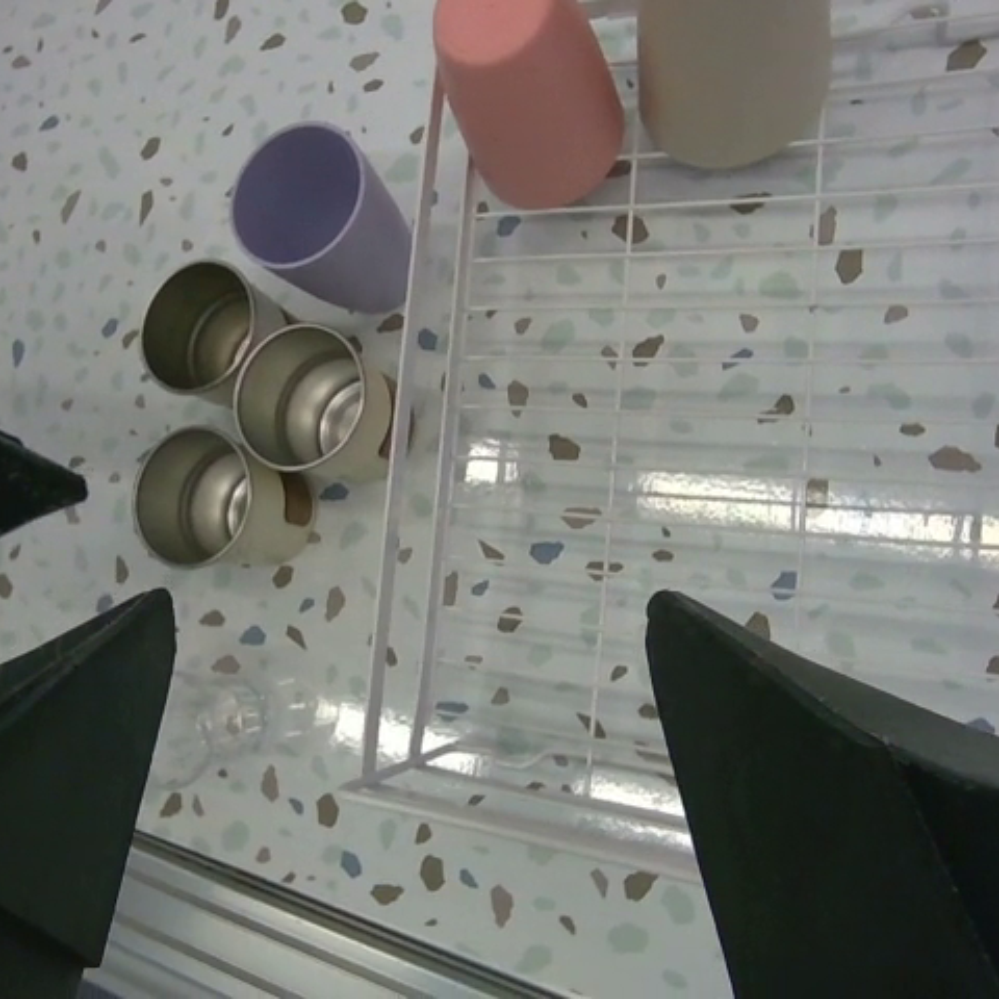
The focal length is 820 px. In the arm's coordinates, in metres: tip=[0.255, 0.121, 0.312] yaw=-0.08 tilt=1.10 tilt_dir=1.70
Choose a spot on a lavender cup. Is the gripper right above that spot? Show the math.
Lavender cup: pixel (319, 219)
Going straight down, the gripper lands at: (638, 646)
Offset right in the picture ≈ -0.154 m
Offset up in the picture ≈ 0.237 m
Picture right, in the arm's axes = (cos(yaw), sin(yaw)) = (cos(-0.08), sin(-0.08)) = (0.997, -0.080)
Picture up, in the arm's axes = (-sin(yaw), cos(yaw)) = (0.080, 0.997)
Move = offset right × picture right + offset up × picture up = -0.154 × (0.997, -0.080) + 0.237 × (0.080, 0.997) = (-0.135, 0.249) m
Goal = tip + move = (0.255, 0.121) + (-0.135, 0.249) = (0.120, 0.370) m
Distance to move = √((-0.135)² + 0.249²) = 0.283 m
Lined up (within 0.02 m)? 0.283 ≥ 0.02, so no
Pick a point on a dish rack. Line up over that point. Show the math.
Dish rack: pixel (748, 390)
Going straight down, the gripper lands at: (638, 646)
Offset right in the picture ≈ 0.062 m
Offset up in the picture ≈ 0.128 m
Picture right, in the arm's axes = (cos(yaw), sin(yaw)) = (cos(-0.08), sin(-0.08)) = (0.997, -0.080)
Picture up, in the arm's axes = (-sin(yaw), cos(yaw)) = (0.080, 0.997)
Move = offset right × picture right + offset up × picture up = 0.062 × (0.997, -0.080) + 0.128 × (0.080, 0.997) = (0.072, 0.123) m
Goal = tip + move = (0.255, 0.121) + (0.072, 0.123) = (0.327, 0.244) m
Distance to move = √(0.072² + 0.123²) = 0.143 m
Lined up before the move (within 0.02 m)? 0.143 ≥ 0.02, so no
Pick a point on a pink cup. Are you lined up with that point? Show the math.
Pink cup: pixel (531, 92)
Going straight down, the gripper lands at: (638, 646)
Offset right in the picture ≈ -0.013 m
Offset up in the picture ≈ 0.225 m
Picture right, in the arm's axes = (cos(yaw), sin(yaw)) = (cos(-0.08), sin(-0.08)) = (0.997, -0.080)
Picture up, in the arm's axes = (-sin(yaw), cos(yaw)) = (0.080, 0.997)
Move = offset right × picture right + offset up × picture up = -0.013 × (0.997, -0.080) + 0.225 × (0.080, 0.997) = (0.005, 0.225) m
Goal = tip + move = (0.255, 0.121) + (0.005, 0.225) = (0.260, 0.346) m
Distance to move = √(0.005² + 0.225²) = 0.225 m
Lined up (within 0.02 m)? 0.225 ≥ 0.02, so no
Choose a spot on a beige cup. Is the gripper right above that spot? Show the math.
Beige cup: pixel (213, 504)
Going straight down, the gripper lands at: (638, 646)
Offset right in the picture ≈ -0.241 m
Offset up in the picture ≈ 0.085 m
Picture right, in the arm's axes = (cos(yaw), sin(yaw)) = (cos(-0.08), sin(-0.08)) = (0.997, -0.080)
Picture up, in the arm's axes = (-sin(yaw), cos(yaw)) = (0.080, 0.997)
Move = offset right × picture right + offset up × picture up = -0.241 × (0.997, -0.080) + 0.085 × (0.080, 0.997) = (-0.233, 0.104) m
Goal = tip + move = (0.255, 0.121) + (-0.233, 0.104) = (0.022, 0.225) m
Distance to move = √((-0.233)² + 0.104²) = 0.255 m
Lined up (within 0.02 m)? 0.255 ≥ 0.02, so no
